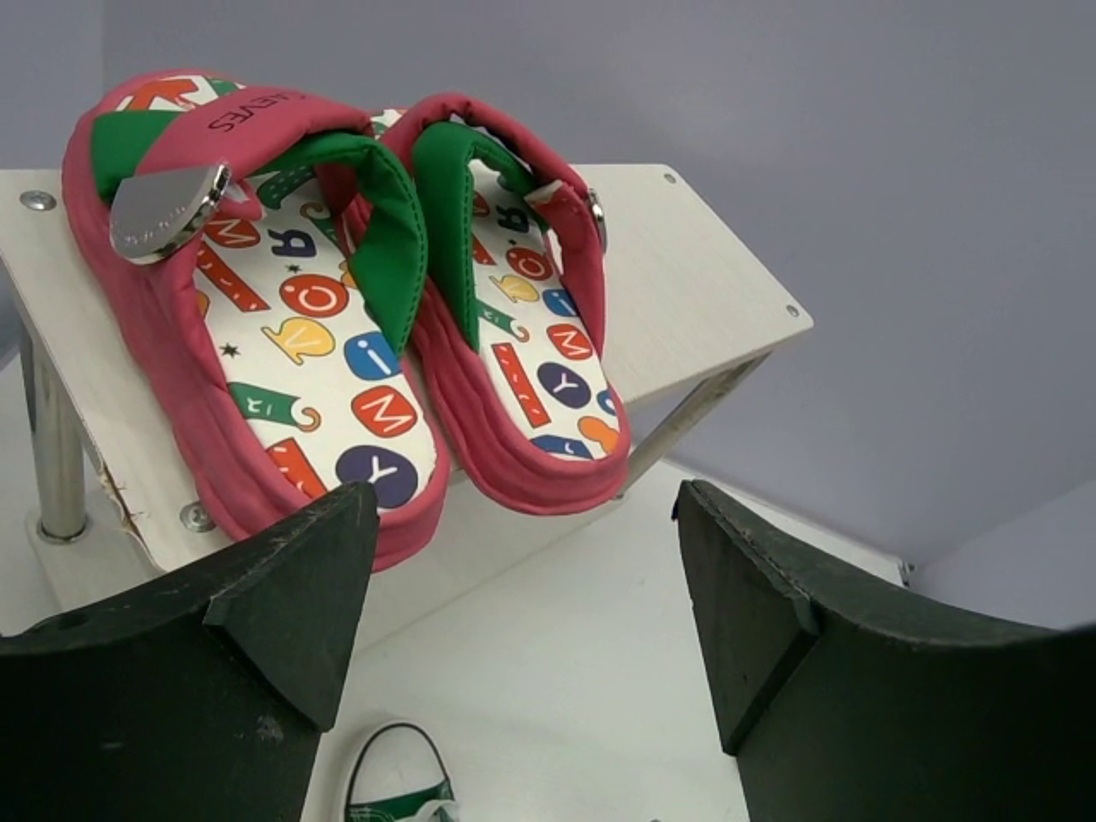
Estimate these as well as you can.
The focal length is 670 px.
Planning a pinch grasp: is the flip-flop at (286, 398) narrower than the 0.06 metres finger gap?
no

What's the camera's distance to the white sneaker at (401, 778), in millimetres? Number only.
520

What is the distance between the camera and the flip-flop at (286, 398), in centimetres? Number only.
21.9

